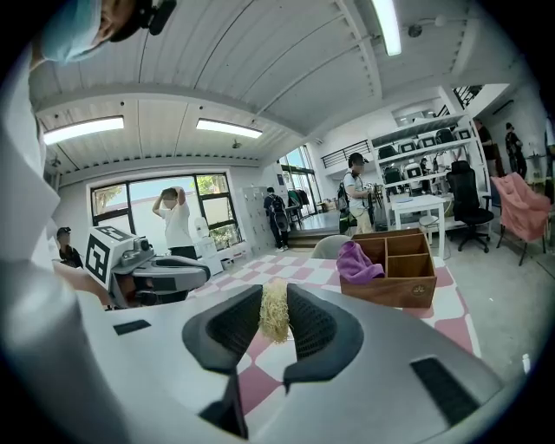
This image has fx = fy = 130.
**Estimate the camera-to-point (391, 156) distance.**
Roughly 1.56 m.

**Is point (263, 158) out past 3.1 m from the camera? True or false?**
True

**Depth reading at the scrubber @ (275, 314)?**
About 0.09 m from the camera.

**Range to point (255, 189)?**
Around 3.39 m.

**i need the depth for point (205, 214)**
Roughly 3.34 m from the viewpoint.

